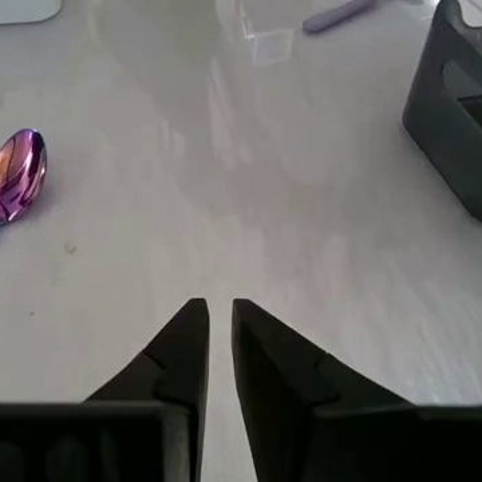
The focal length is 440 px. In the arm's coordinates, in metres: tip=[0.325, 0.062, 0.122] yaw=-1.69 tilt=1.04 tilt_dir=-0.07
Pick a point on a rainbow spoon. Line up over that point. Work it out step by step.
Rainbow spoon: at (7, 181)
Where the gripper would land: (223, 445)
Offset right in the picture ~ -0.131 m
Offset up in the picture ~ 0.152 m
Picture right, in the arm's axes = (cos(yaw), sin(yaw)) = (cos(-1.69), sin(-1.69)) = (-0.119, -0.993)
Picture up, in the arm's axes = (-sin(yaw), cos(yaw)) = (0.993, -0.119)
Move = offset right * picture right + offset up * picture up = -0.131 * (-0.119, -0.993) + 0.152 * (0.993, -0.119) = (0.167, 0.112) m
Target = tip + move = (0.325, 0.062) + (0.167, 0.112) = (0.492, 0.174) m
Distance to move = sqrt(0.167**2 + 0.112**2) = 0.201 m
Lined up before the move (within 0.02 m)? 0.201 >= 0.02, so no
